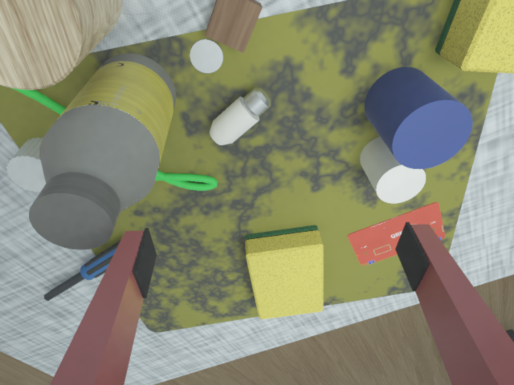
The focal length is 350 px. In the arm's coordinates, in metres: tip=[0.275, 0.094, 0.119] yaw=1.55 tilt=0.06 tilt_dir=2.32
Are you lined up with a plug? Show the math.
Plug: pixel (239, 116)
Going straight down, the gripper lands at: (256, 110)
Gap right in the image ~ -0.011 m
Gap up in the image ~ -0.003 m
Image right, in the arm's axes = (cos(yaw), sin(yaw)) = (cos(1.55), sin(1.55)) = (0.021, 1.000)
Image up, in the arm's axes = (-sin(yaw), cos(yaw)) = (-1.000, 0.021)
Move = gap right * image right + gap up * image up = -0.011 * (0.021, 1.000) + (-0.003) * (-1.000, 0.021) = (0.003, -0.011) m
New position = tip + move = (0.275, 0.094) + (0.003, -0.011) = (0.278, 0.083) m
Distance to move = sqrt(0.003**2 + (-0.011)**2) = 0.011 m
Lined up (within 0.02 m)? 0.011 < 0.02, so yes
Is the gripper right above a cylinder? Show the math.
Cylinder: pixel (417, 118)
Going straight down, the gripper lands at: (256, 110)
Gap right in the image ~ 0.089 m
Gap up in the image ~ 0.009 m, ignoring height (the point only appears below the landing spot because of the viewpoint)
Image right, in the arm's axes = (cos(yaw), sin(yaw)) = (cos(1.55), sin(1.55)) = (0.021, 1.000)
Image up, in the arm's axes = (-sin(yaw), cos(yaw)) = (-1.000, 0.021)
Move = gap right * image right + gap up * image up = 0.089 * (0.021, 1.000) + 0.009 * (-1.000, 0.021) = (-0.007, 0.089) m
New position = tip + move = (0.275, 0.094) + (-0.007, 0.089) = (0.268, 0.183) m
Distance to move = sqrt((-0.007)**2 + 0.089**2) = 0.089 m
Lined up (within 0.02 m)? 0.089 >= 0.02, so no
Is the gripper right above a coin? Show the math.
Coin: pixel (206, 55)
Going straight down, the gripper lands at: (256, 110)
Gap right in the image ~ -0.030 m
Gap up in the image ~ 0.030 m
Image right, in the arm's axes = (cos(yaw), sin(yaw)) = (cos(1.55), sin(1.55)) = (0.021, 1.000)
Image up, in the arm's axes = (-sin(yaw), cos(yaw)) = (-1.000, 0.021)
Move = gap right * image right + gap up * image up = -0.030 * (0.021, 1.000) + 0.030 * (-1.000, 0.021) = (-0.031, -0.029) m
New position = tip + move = (0.275, 0.094) + (-0.031, -0.029) = (0.244, 0.065) m
Distance to move = sqrt((-0.031)**2 + (-0.029)**2) = 0.042 m
Lined up (within 0.02 m)? 0.042 >= 0.02, so no
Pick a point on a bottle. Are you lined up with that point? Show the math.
Bottle: pixel (104, 151)
Going straight down, the gripper lands at: (256, 110)
Gap right in the image ~ -0.068 m
Gap up in the image ~ 0.023 m, ignoring height (the point only appears below the landing spot because of the viewpoint)
Image right, in the arm's axes = (cos(yaw), sin(yaw)) = (cos(1.55), sin(1.55)) = (0.021, 1.000)
Image up, in the arm's axes = (-sin(yaw), cos(yaw)) = (-1.000, 0.021)
Move = gap right * image right + gap up * image up = -0.068 * (0.021, 1.000) + 0.023 * (-1.000, 0.021) = (-0.024, -0.068) m
New position = tip + move = (0.275, 0.094) + (-0.024, -0.068) = (0.251, 0.026) m
Distance to move = sqrt((-0.024)**2 + (-0.068)**2) = 0.072 m
Lined up (within 0.02 m)? 0.072 >= 0.02, so no
